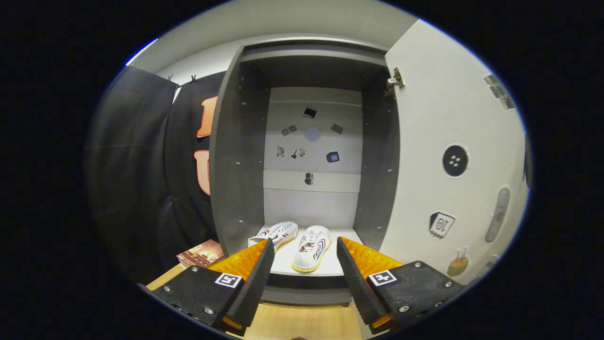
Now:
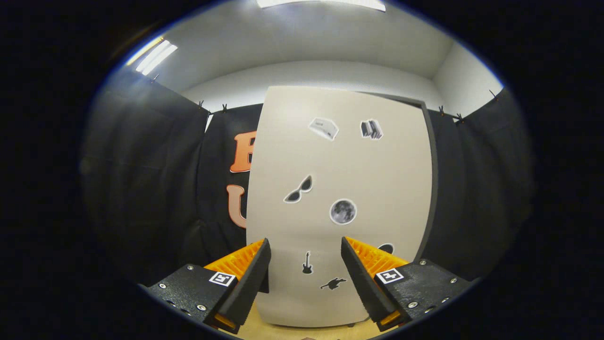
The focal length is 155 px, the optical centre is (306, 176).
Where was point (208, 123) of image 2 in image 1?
[176, 95]
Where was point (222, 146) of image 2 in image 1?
[189, 114]
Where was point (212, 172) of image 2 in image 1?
[179, 142]
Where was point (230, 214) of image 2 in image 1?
[199, 182]
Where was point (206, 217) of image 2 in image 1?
[177, 191]
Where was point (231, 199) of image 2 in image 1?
[199, 165]
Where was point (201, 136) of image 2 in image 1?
[169, 108]
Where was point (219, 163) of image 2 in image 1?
[186, 131]
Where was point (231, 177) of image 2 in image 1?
[198, 143]
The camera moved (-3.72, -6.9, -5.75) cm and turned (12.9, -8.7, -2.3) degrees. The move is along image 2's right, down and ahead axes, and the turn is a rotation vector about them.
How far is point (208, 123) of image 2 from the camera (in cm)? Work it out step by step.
In image 1: (176, 95)
Lens distortion: too large to triangulate
Depth by eye ~ 102.4 cm
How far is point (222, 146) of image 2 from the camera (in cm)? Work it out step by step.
In image 1: (189, 114)
Lens distortion: too large to triangulate
Depth by eye ~ 95.8 cm
